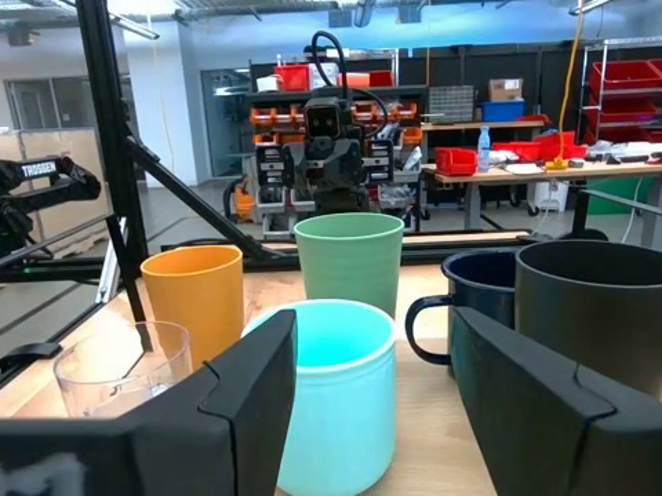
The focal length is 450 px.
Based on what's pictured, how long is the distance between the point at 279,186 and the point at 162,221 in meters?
4.372

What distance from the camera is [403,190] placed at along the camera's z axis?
2.315 meters

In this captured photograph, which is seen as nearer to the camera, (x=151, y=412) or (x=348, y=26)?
(x=151, y=412)

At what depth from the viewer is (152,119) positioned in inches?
211.25

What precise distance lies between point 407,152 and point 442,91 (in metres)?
2.426

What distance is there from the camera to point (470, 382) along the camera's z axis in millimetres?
92

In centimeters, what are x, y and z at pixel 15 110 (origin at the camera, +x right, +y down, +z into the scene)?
(-336.4, -146.5, 470.9)

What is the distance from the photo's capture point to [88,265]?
0.800 meters

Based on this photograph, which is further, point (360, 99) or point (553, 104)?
point (553, 104)

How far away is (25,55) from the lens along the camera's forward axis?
183.35 inches

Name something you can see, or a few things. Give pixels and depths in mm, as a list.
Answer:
- blue mug (327, 393): 210 mm

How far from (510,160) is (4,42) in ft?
16.894

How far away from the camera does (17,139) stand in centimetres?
335.2

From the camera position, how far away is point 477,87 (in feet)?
15.140

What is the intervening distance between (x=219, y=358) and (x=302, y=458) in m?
0.174

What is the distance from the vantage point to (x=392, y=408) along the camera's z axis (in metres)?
0.244

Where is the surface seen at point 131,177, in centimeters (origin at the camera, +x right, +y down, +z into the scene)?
(-32.8, -11.7, 73.1)

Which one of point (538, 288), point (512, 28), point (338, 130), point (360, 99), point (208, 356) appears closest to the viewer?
point (538, 288)
